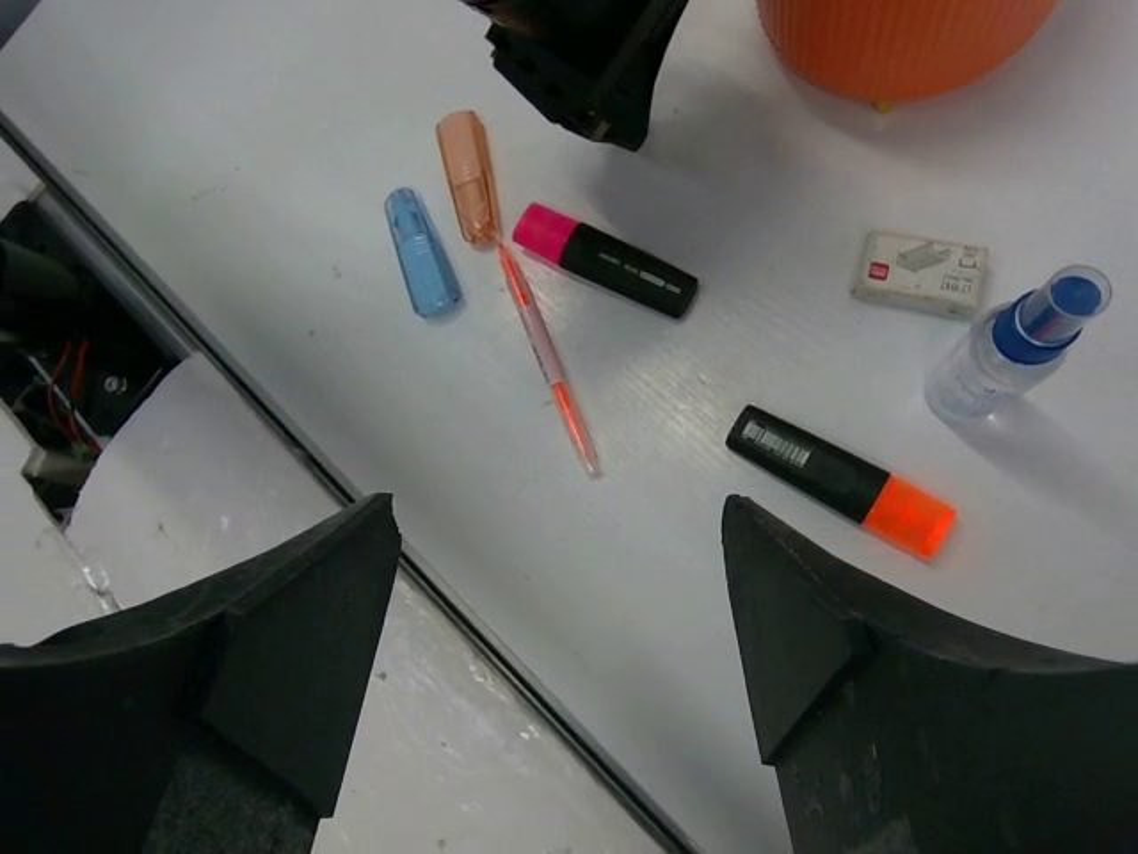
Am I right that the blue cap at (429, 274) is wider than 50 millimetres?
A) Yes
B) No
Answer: B
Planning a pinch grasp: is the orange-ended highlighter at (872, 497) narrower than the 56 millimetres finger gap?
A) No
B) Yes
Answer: B
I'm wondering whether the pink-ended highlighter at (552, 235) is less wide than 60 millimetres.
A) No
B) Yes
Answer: B
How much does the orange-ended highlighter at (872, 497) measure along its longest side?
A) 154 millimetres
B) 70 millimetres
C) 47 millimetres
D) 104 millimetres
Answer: D
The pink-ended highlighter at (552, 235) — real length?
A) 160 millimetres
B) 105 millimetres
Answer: B
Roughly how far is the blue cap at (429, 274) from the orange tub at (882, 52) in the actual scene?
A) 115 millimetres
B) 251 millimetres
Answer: B
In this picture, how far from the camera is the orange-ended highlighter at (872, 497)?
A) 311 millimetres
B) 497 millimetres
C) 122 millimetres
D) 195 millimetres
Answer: A
